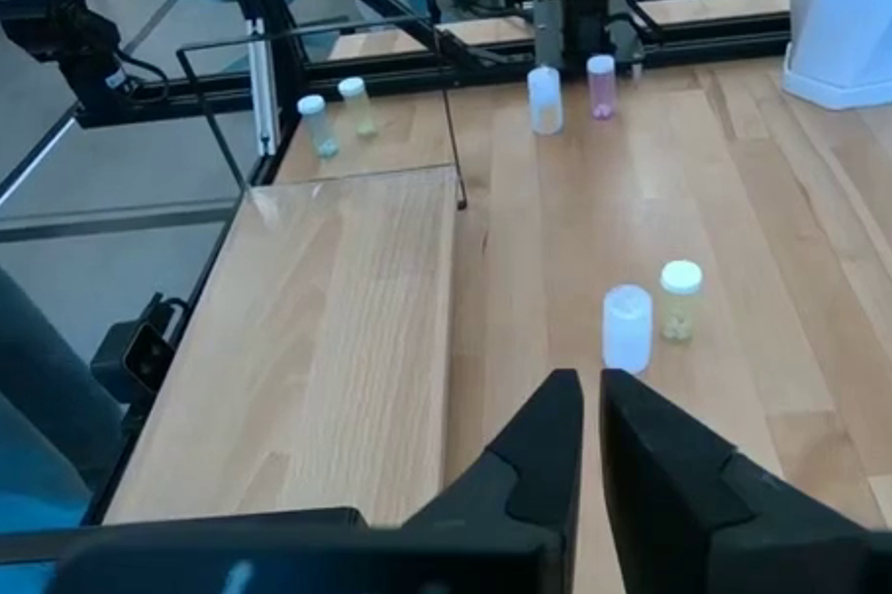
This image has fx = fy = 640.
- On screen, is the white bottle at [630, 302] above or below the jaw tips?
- above
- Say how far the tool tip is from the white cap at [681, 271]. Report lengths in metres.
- around 0.339m
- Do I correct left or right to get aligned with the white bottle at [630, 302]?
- right
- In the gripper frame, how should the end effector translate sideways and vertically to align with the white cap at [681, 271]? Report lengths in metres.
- right by 0.096m / down by 0.080m
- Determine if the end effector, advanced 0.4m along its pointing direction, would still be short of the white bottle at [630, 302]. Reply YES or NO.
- NO
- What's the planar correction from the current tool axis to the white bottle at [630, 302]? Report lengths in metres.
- right by 0.059m / down by 0.095m
